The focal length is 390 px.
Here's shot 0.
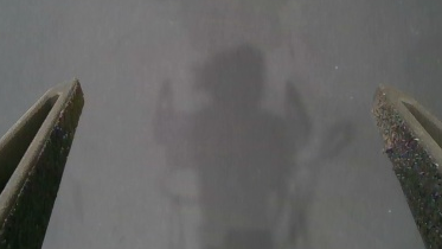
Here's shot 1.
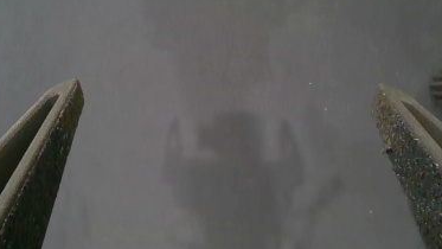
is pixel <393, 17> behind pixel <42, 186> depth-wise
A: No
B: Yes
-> B
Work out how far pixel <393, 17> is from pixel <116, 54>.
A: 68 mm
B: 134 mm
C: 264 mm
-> C
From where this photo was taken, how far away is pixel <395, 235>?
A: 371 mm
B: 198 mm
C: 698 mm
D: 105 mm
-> A
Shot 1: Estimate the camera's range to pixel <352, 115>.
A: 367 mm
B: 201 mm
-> A
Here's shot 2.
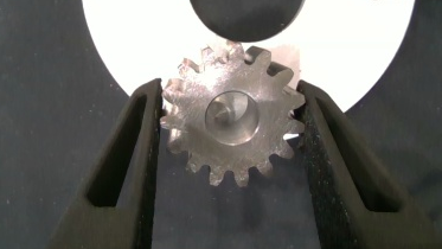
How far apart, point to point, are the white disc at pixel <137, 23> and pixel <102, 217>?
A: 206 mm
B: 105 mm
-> B
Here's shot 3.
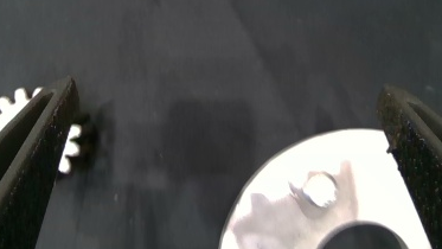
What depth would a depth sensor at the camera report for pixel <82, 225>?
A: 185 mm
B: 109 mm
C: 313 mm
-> A
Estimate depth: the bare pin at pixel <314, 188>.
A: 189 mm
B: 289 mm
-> A
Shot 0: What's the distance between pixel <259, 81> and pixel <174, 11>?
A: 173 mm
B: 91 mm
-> B
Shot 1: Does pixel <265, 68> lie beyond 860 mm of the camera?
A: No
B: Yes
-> A
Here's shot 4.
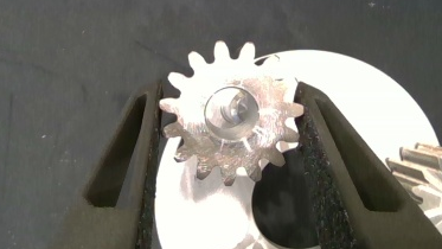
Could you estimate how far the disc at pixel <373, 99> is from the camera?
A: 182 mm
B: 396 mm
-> A
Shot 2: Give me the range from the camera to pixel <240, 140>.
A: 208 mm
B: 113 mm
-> B
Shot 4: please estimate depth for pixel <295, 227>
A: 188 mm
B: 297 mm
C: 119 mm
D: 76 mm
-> A
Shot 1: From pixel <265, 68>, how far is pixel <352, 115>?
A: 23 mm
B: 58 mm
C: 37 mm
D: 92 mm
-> D
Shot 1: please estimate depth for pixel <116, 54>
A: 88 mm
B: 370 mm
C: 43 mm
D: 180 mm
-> B
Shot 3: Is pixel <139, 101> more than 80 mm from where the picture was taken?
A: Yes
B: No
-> A
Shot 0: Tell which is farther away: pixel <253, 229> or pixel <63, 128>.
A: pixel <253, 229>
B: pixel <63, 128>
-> A
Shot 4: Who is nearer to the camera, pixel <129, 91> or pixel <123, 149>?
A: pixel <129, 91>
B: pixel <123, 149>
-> B
